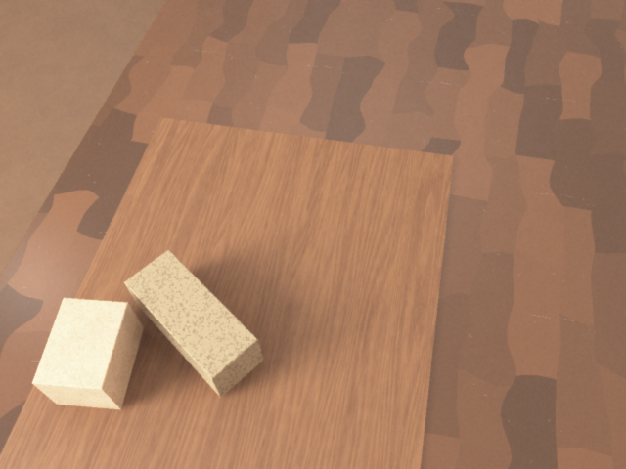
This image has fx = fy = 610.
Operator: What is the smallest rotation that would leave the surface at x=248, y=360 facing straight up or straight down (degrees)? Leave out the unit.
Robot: 90
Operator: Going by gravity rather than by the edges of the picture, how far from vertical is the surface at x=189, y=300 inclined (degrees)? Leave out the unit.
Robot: 90
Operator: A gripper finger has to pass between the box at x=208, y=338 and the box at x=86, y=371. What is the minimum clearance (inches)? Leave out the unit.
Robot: 0.4
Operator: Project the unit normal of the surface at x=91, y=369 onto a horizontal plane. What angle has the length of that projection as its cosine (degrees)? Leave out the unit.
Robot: 90
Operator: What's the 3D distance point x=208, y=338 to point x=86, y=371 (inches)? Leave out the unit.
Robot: 4.1
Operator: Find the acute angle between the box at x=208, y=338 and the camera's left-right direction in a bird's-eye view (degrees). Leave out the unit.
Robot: 46
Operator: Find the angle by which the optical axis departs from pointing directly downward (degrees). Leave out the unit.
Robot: 34
